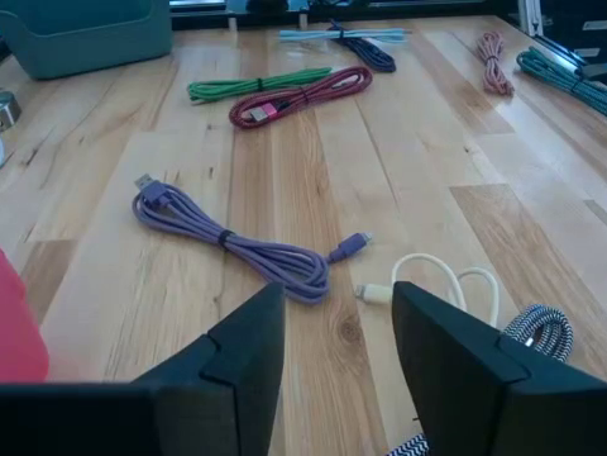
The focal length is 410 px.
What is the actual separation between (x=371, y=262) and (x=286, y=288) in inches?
2.26

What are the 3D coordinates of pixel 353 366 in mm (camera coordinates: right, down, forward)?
(25, 70, 208)

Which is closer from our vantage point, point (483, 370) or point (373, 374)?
point (483, 370)

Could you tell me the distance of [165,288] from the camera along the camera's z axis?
9.82 inches

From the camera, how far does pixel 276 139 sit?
377 mm

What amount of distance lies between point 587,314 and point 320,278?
0.150 metres

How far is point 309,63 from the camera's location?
514mm

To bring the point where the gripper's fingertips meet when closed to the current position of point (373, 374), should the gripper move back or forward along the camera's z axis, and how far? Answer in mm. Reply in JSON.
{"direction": "forward", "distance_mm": 94}

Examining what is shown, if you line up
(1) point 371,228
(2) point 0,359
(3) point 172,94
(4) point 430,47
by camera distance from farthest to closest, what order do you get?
(4) point 430,47 > (3) point 172,94 > (1) point 371,228 > (2) point 0,359

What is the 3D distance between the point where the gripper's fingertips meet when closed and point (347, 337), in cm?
11.8

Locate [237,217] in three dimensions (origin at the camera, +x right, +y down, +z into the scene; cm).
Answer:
(-4.8, -0.8, 29.7)

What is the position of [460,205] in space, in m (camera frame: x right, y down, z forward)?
(0.115, -0.016, 0.299)

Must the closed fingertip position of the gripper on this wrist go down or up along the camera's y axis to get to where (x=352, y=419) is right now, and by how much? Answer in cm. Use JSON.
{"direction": "down", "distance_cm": 6.8}

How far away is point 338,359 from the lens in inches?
8.30

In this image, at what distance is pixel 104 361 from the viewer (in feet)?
0.700

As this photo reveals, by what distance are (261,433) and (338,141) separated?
32.0 centimetres

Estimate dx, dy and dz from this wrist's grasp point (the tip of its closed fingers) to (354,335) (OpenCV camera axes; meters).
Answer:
(0.017, 0.038, 0.112)

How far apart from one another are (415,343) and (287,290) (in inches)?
6.14

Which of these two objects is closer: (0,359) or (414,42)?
(0,359)

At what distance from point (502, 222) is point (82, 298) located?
10.96 inches

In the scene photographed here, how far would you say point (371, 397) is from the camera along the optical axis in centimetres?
19.5

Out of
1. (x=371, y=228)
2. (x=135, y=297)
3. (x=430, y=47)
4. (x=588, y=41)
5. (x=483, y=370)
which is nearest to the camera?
(x=483, y=370)

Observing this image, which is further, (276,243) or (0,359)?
(276,243)

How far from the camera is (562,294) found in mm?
236

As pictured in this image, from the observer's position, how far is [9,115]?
1.346 feet

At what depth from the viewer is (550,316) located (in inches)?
8.82

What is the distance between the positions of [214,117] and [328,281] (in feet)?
0.802
